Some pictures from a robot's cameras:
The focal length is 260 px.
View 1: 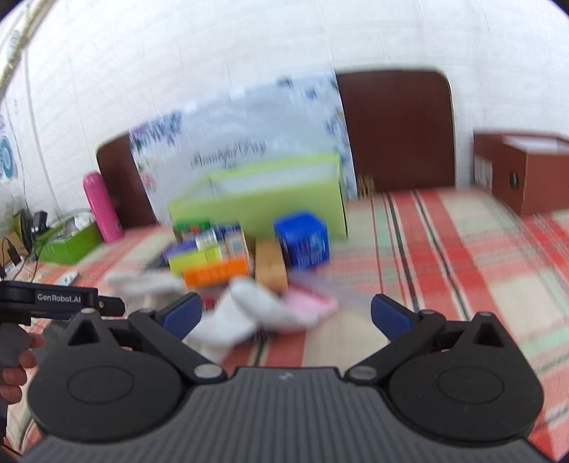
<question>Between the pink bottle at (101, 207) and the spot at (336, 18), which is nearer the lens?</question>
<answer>the spot at (336, 18)</answer>
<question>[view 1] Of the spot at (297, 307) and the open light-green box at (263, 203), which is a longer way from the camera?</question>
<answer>the open light-green box at (263, 203)</answer>
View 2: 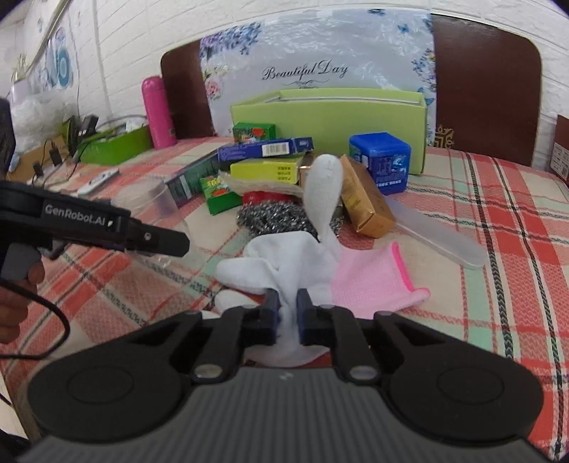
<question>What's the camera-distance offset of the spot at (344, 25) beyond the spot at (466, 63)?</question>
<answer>~2.2 inches</answer>
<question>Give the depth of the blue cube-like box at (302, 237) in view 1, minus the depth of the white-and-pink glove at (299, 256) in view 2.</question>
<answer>6.5 inches</answer>
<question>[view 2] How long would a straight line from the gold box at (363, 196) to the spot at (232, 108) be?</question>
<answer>~10.2 inches</answer>
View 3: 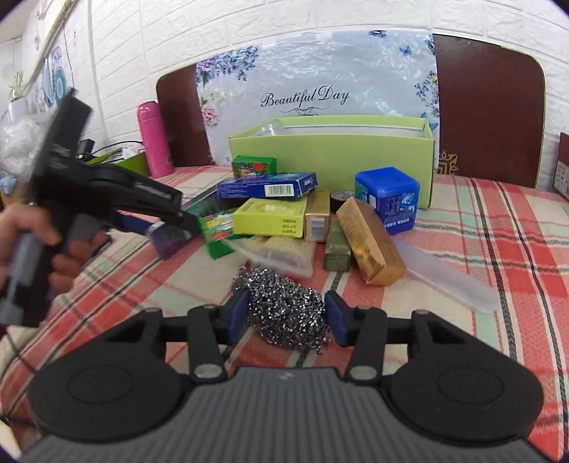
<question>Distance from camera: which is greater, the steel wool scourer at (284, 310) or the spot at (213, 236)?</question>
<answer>the spot at (213, 236)</answer>
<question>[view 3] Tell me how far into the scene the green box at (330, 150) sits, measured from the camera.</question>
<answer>~12.0 inches</answer>
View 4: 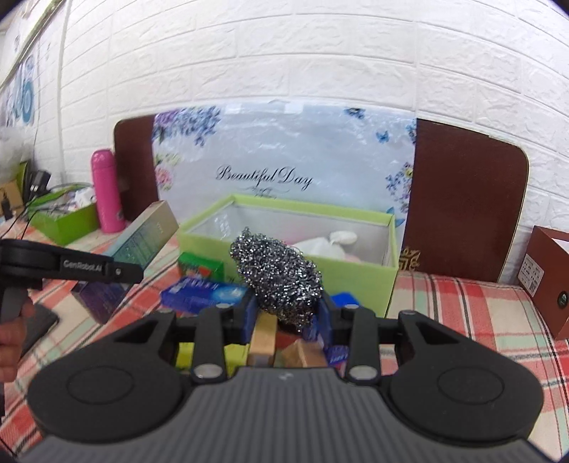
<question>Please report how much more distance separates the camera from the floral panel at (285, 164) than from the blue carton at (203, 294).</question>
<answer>~5.4 inches</answer>
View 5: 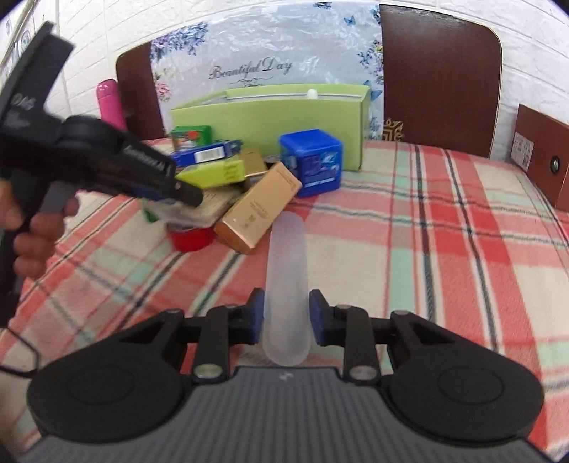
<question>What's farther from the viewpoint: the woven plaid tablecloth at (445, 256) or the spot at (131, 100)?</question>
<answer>the spot at (131, 100)</answer>
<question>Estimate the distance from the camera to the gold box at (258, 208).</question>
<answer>~8.5 inches</answer>
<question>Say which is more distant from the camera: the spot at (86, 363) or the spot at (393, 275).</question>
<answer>the spot at (393, 275)</answer>
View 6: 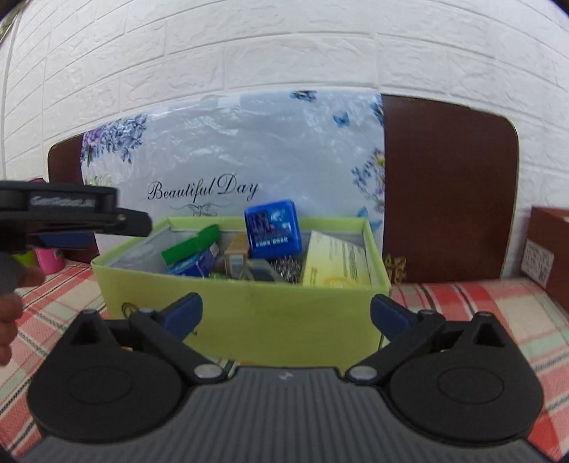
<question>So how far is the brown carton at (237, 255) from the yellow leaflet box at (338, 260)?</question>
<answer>~4.0 inches</answer>
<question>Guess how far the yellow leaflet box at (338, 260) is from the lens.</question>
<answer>~10.2 inches</answer>
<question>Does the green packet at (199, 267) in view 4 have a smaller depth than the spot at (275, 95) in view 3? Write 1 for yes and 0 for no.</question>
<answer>1</answer>
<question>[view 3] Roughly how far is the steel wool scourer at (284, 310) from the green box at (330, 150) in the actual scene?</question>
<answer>~9.1 inches</answer>
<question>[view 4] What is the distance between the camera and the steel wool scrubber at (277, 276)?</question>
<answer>~5.4 inches</answer>
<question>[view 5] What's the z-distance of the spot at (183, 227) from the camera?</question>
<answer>~8.5 inches</answer>
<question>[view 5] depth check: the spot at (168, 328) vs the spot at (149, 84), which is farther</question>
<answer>the spot at (149, 84)</answer>
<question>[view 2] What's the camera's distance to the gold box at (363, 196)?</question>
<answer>~8.4 inches</answer>
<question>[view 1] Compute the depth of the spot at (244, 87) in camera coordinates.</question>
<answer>~17.8 inches</answer>
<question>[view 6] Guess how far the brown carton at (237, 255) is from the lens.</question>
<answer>~10.4 inches</answer>
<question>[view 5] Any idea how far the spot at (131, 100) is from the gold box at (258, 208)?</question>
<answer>~23.5 inches</answer>
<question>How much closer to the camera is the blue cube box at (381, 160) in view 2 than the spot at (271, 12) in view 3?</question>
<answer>5.4 inches</answer>
